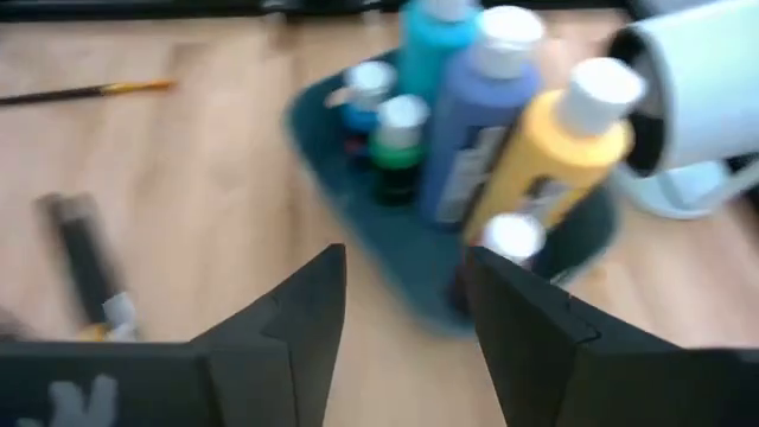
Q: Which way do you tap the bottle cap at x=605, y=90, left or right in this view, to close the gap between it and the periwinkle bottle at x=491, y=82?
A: left
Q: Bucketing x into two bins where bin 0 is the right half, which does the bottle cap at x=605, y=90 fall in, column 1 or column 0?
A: column 0
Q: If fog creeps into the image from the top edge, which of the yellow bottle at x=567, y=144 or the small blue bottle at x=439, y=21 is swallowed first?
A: the small blue bottle
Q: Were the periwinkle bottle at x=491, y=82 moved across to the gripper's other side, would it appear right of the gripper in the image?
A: no
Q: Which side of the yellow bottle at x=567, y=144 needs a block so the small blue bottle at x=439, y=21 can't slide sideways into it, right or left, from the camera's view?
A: left
